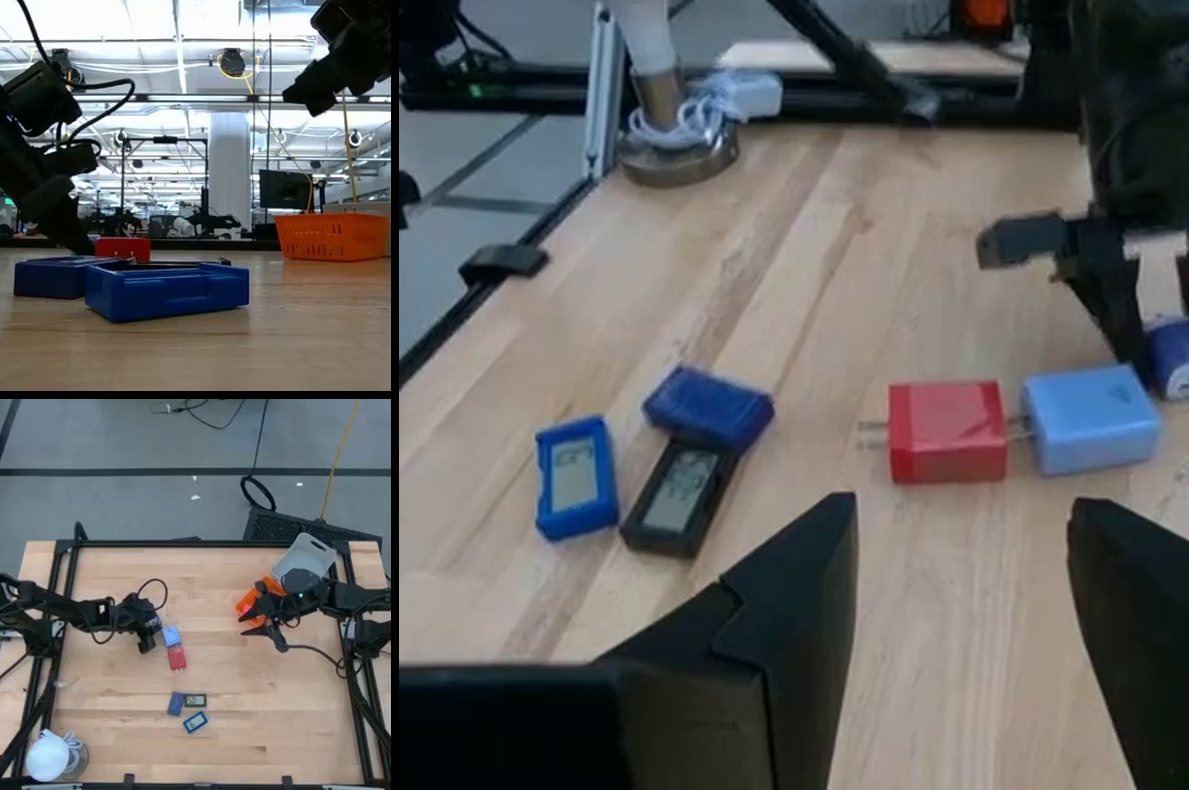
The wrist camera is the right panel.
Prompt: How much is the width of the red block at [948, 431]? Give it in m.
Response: 0.056m.

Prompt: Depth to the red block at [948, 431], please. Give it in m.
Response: 0.333m.

